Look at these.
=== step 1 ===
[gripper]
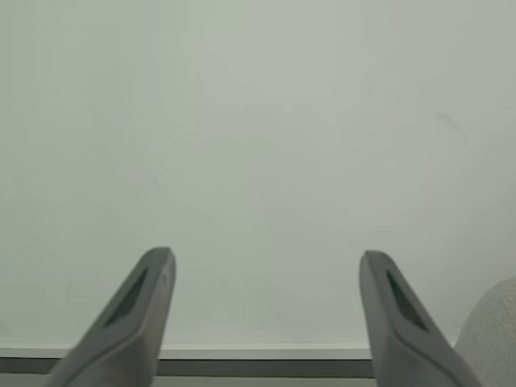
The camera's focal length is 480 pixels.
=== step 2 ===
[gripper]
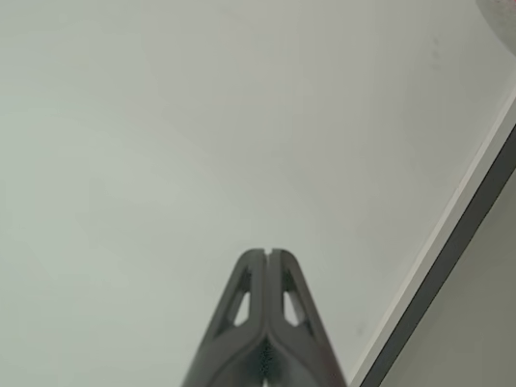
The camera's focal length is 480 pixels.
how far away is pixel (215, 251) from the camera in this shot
75.2 centimeters.

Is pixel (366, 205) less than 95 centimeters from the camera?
Yes.

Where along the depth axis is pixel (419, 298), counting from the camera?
81.1 centimeters.

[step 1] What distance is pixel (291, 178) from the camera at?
68.0 centimeters.

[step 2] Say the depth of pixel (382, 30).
61.8 centimeters.

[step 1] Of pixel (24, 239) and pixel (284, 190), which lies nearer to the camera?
Pixel (284, 190).

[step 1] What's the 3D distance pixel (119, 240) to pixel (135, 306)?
70.7 centimeters.

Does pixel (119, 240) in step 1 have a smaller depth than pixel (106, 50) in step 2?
No.

